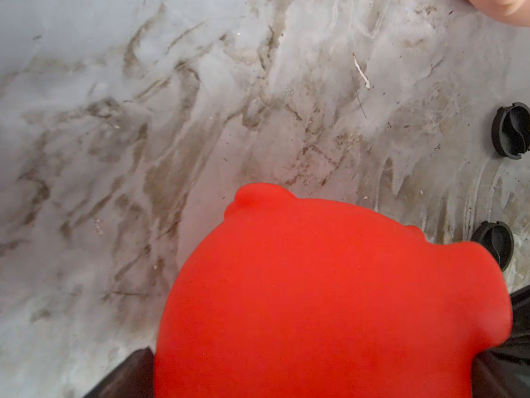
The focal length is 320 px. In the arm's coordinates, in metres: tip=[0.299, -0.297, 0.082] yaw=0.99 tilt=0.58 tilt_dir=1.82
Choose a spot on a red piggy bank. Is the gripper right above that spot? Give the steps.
Red piggy bank: at (328, 322)
Where the gripper would land: (312, 363)
Offset right in the image ≈ -0.004 m
Offset up in the image ≈ 0.020 m
Image right, in the arm's axes = (cos(yaw), sin(yaw)) = (cos(0.99), sin(0.99)) = (0.549, 0.836)
Image up, in the arm's axes = (-sin(yaw), cos(yaw)) = (-0.836, 0.549)
Move = offset right * image right + offset up * image up = -0.004 * (0.549, 0.836) + 0.020 * (-0.836, 0.549) = (-0.019, 0.008) m
Target = tip + move = (0.299, -0.297) + (-0.019, 0.008) = (0.280, -0.289) m
Distance to move = sqrt((-0.019)^2 + 0.008^2) = 0.021 m
Lined up (within 0.02 m)? 0.021 >= 0.02, so no
